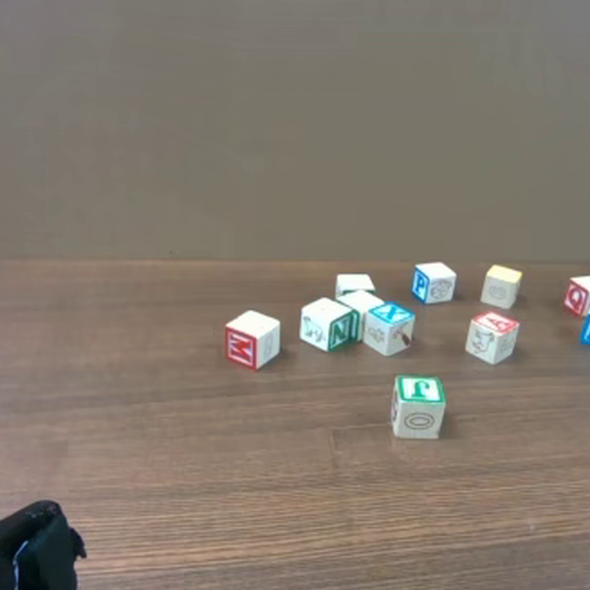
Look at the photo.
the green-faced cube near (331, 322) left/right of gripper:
Left
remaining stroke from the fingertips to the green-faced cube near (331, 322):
34.6 centimeters
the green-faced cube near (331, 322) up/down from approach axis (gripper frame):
12.9 centimeters down
